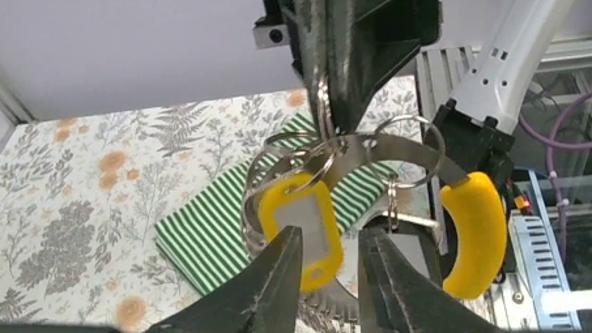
the yellow key located at [285, 206] L/R	left
